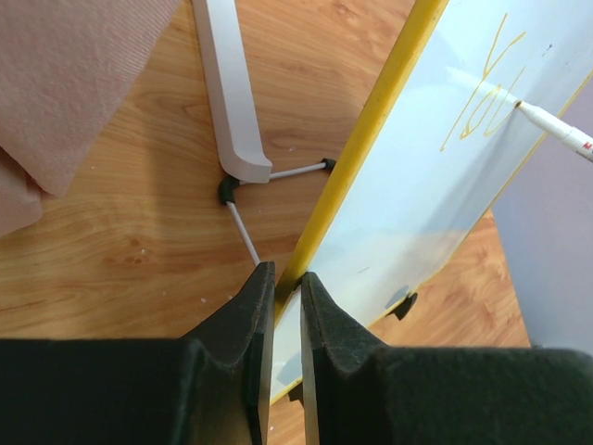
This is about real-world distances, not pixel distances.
For the log: distance between point (x=105, y=200) and point (x=46, y=286)? Tell me briefly.
They're about 5.7 centimetres apart.

I wonder if point (x=555, y=181) is further away from the camera than point (x=43, y=158).
Yep

Please report the distance between the lens and point (x=222, y=72). Tell me briefly.
That's 30.0 centimetres.

